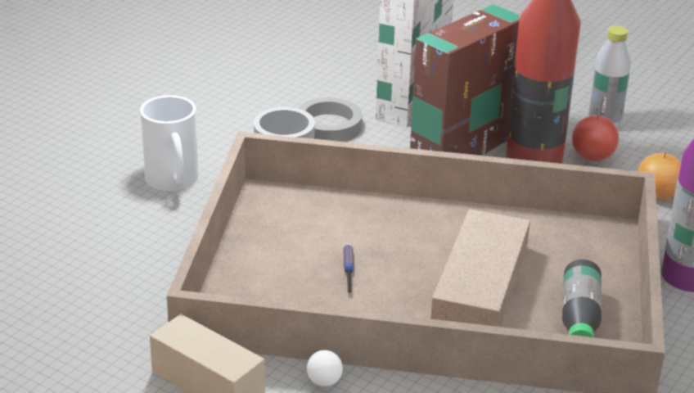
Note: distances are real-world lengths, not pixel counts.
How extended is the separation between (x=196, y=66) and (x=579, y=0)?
749 millimetres

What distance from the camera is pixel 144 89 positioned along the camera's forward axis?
2.286 metres

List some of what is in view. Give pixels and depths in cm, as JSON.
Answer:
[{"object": "mug", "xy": [169, 142], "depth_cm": 199.1}, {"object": "bottle", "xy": [611, 77], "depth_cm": 215.5}]

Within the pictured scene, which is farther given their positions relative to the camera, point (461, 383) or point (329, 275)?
point (329, 275)

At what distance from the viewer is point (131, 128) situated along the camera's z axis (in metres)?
2.181

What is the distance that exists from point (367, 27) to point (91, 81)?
20.02 inches

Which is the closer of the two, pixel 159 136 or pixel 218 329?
pixel 218 329

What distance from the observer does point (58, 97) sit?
2257 millimetres

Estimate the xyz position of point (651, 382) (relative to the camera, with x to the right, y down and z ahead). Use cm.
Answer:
(36.3, 22.2, 166.3)

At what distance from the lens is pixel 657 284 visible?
174.8cm

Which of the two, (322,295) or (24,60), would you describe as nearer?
(322,295)

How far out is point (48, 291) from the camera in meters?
1.828

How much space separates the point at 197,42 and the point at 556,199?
0.758m

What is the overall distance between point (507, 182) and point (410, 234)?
16.5 centimetres

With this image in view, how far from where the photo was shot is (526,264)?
74.76 inches

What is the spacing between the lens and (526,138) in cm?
207.7

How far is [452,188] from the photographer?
2.017 metres

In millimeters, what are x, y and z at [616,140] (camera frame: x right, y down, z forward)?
(407, -85, 2106)
